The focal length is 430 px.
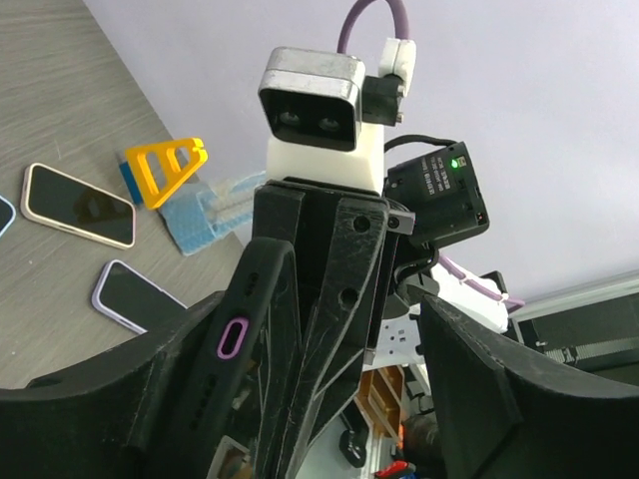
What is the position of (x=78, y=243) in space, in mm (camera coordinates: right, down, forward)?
(-311, 6, 564)

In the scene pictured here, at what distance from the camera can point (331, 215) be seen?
0.665 ft

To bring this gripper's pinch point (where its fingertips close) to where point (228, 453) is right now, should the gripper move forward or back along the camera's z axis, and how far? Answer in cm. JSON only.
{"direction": "back", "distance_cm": 6.9}

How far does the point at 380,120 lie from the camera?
0.652 feet

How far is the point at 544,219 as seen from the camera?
0.80 m

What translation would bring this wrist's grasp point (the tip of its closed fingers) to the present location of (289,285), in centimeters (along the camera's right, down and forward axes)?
(-1.0, -0.5, -2.0)

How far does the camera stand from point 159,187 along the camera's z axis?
680 mm

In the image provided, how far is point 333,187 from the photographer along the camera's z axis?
0.22m

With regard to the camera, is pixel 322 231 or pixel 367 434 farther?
pixel 367 434

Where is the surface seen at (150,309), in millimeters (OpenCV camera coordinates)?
(-241, 100, 619)

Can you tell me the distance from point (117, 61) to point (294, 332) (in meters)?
0.76

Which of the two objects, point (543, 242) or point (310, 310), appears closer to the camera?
point (310, 310)

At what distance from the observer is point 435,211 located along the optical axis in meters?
0.27

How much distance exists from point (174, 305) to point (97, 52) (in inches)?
17.01

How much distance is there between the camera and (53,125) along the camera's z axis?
0.59 metres

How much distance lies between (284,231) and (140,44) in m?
0.73

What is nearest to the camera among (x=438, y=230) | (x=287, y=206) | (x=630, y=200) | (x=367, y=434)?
(x=287, y=206)

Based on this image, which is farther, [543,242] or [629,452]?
[543,242]

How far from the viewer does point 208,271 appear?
771 millimetres

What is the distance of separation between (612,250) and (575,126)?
10.56 inches

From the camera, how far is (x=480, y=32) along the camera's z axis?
66.1cm

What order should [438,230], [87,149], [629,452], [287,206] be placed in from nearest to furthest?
[629,452] → [287,206] → [438,230] → [87,149]

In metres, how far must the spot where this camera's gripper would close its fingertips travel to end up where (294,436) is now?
0.06

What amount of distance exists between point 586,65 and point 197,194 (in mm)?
645

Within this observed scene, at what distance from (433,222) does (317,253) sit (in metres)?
0.10

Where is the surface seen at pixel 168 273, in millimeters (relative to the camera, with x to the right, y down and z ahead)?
(-237, 54, 683)

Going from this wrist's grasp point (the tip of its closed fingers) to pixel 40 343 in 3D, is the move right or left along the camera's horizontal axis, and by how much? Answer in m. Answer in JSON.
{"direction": "left", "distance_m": 0.310}
